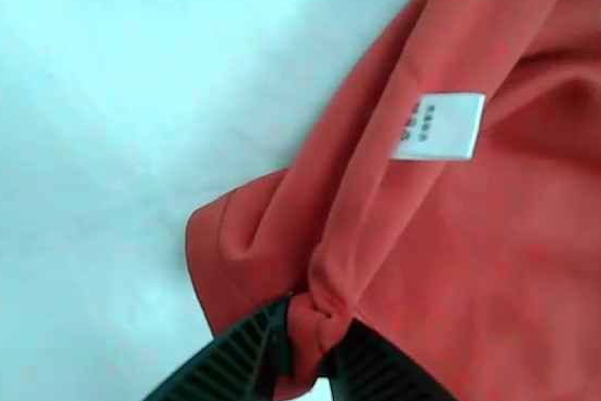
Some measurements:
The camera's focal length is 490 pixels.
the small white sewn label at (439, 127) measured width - 0.02 m
